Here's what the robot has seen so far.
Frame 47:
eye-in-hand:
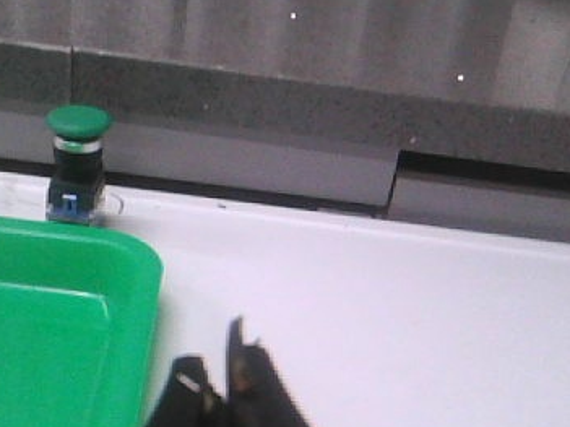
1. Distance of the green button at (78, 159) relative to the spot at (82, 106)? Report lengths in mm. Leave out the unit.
77
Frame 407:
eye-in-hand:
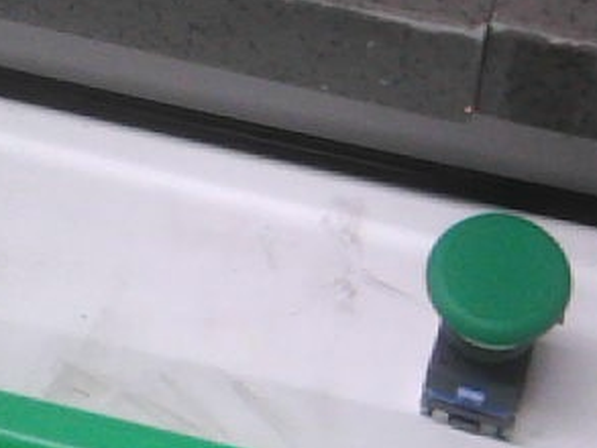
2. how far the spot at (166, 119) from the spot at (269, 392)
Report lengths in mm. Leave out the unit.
116
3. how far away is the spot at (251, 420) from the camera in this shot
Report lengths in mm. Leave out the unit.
314
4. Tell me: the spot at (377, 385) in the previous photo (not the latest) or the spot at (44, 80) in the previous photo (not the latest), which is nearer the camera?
spot at (377, 385) in the previous photo (not the latest)
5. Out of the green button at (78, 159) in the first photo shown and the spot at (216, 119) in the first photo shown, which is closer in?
green button at (78, 159) in the first photo shown
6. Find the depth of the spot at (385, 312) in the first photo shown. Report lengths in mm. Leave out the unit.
469
